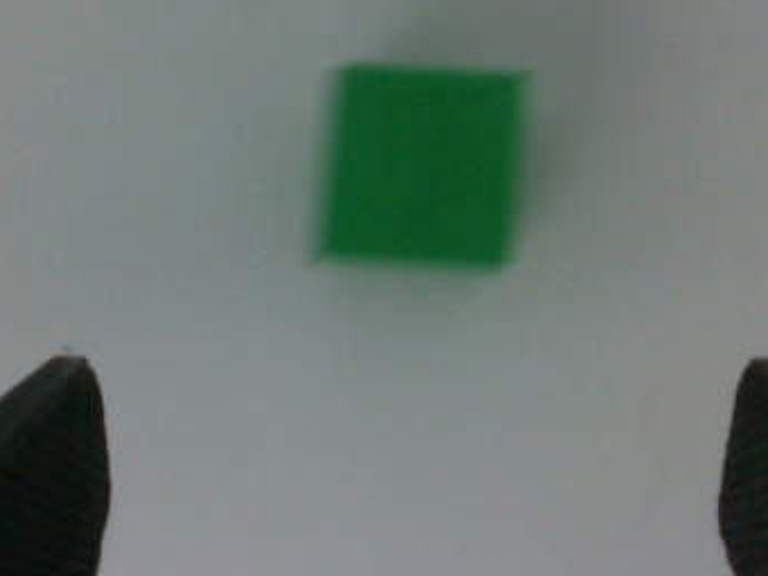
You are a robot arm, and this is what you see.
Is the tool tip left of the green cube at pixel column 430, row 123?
yes
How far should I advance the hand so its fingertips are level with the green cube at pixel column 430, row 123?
roughly 147 mm
